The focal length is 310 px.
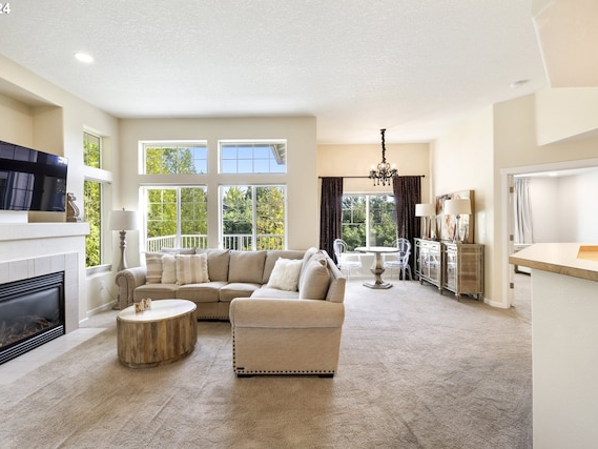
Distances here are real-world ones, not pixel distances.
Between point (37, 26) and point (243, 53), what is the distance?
1770mm

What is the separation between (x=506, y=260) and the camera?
4713 millimetres

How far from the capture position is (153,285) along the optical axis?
165 inches

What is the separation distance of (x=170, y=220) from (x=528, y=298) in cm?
629

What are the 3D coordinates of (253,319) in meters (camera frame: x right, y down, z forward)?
(-0.38, 0.79, 2.58)

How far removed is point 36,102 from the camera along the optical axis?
378cm

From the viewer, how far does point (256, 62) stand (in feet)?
10.9

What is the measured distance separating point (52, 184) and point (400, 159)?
636 centimetres

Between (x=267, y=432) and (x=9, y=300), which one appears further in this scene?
(x=9, y=300)

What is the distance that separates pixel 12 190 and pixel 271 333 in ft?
9.84

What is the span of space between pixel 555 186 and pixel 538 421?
8.27 m

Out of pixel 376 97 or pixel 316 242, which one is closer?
pixel 376 97

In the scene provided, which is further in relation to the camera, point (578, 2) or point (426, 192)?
point (426, 192)

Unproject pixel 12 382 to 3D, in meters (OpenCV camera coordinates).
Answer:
(-2.40, 1.32, 2.58)

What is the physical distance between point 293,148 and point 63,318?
13.0 ft

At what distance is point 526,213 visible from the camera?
7.64 m

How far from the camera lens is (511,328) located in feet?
12.5

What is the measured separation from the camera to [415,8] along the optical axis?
247 centimetres

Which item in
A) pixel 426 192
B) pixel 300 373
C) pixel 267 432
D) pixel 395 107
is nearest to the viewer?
pixel 267 432

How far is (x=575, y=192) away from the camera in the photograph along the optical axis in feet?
24.2

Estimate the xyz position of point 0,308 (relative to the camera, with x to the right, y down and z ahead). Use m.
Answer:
(-2.90, 0.81, 2.99)

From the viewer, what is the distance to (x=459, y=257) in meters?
5.03

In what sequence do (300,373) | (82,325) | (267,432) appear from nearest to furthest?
(267,432)
(300,373)
(82,325)
